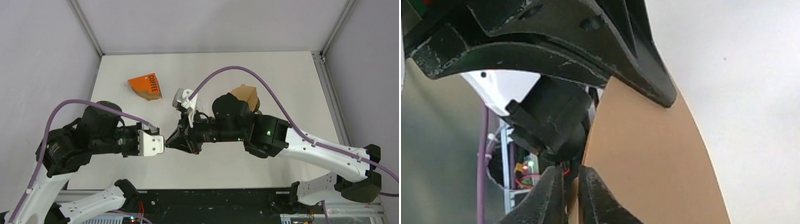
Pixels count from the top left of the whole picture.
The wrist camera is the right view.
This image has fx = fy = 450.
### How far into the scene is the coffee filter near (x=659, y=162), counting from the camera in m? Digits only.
0.198

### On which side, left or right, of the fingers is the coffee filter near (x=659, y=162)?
right

